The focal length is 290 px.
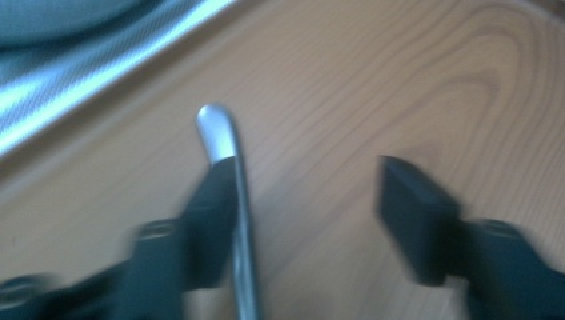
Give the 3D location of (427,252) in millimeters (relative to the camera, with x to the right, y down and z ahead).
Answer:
(37, 24, 73)

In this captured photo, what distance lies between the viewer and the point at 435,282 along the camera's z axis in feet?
0.247

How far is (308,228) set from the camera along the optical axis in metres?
0.132

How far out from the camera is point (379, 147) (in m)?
0.153

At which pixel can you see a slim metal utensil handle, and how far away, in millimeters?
[220, 138], 145 millimeters

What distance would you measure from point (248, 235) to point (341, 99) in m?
0.091

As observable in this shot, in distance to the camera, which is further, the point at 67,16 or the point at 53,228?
the point at 67,16

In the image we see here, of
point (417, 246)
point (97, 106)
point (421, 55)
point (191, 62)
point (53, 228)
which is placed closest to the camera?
point (417, 246)

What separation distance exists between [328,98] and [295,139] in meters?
0.034

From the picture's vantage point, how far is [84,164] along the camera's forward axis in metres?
0.133

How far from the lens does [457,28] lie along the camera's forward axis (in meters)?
0.199

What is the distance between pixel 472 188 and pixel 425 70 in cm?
7.8

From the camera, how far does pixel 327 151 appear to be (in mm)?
149

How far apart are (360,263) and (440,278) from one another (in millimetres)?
56

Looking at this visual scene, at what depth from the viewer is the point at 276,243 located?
5.03 inches

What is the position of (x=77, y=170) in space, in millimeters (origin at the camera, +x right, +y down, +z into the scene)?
(-93, 5, 132)

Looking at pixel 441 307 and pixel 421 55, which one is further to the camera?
pixel 421 55

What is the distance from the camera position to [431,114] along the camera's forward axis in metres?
0.165
